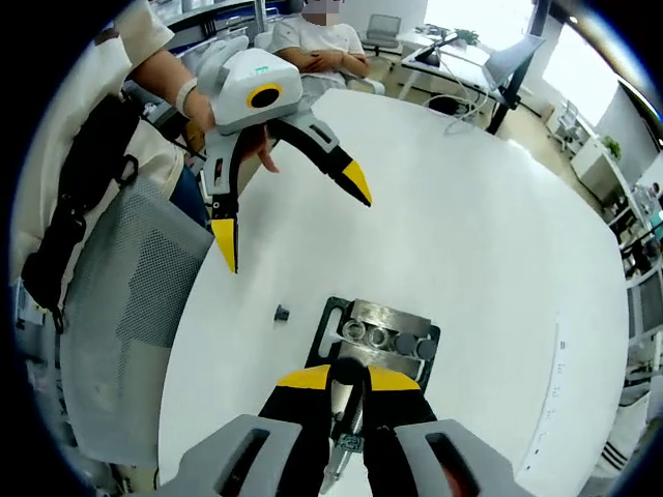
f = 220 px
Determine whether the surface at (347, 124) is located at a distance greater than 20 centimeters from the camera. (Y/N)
Y

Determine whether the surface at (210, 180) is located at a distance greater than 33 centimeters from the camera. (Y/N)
N

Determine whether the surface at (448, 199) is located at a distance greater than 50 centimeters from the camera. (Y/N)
N

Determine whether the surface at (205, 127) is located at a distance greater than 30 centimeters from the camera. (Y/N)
N

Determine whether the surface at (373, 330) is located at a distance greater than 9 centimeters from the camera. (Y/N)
Y

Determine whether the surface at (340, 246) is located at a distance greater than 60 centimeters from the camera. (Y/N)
N

